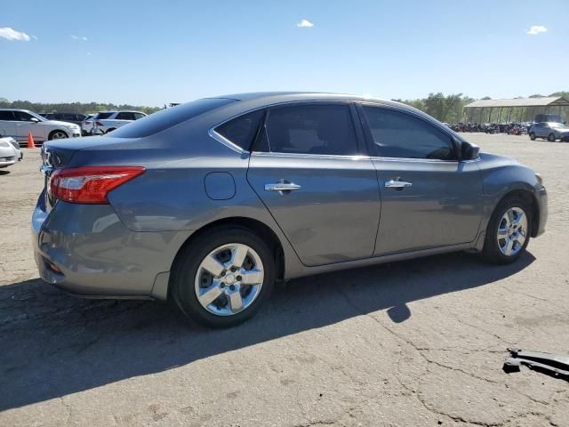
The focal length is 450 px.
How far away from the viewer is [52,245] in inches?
112

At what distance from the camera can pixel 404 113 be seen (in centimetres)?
406

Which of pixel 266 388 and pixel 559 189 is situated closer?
pixel 266 388

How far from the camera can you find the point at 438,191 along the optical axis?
13.1ft

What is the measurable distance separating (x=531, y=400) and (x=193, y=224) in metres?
2.21

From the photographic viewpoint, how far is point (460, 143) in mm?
4262

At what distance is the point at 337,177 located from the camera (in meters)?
3.47

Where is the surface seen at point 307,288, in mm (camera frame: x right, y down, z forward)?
(203, 672, 4012)

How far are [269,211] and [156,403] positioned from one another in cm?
142

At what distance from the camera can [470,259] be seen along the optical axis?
15.9ft

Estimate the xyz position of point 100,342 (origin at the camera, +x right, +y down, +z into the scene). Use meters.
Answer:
(-1.24, 0.87, 3.02)

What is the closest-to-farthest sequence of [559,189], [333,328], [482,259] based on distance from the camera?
1. [333,328]
2. [482,259]
3. [559,189]

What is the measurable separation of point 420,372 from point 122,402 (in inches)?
67.8

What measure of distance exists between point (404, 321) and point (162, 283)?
5.88 feet

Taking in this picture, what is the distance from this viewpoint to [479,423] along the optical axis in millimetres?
2273

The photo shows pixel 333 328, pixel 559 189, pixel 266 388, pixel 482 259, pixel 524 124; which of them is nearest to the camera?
pixel 266 388

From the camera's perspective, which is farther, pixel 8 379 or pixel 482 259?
pixel 482 259

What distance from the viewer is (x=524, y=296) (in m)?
3.87

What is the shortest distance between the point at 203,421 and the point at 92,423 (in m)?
0.55

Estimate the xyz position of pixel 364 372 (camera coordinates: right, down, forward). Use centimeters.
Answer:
(49, 96, 271)

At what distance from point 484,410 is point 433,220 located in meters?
1.92

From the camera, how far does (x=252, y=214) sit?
3115 mm

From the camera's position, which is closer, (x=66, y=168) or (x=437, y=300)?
(x=66, y=168)
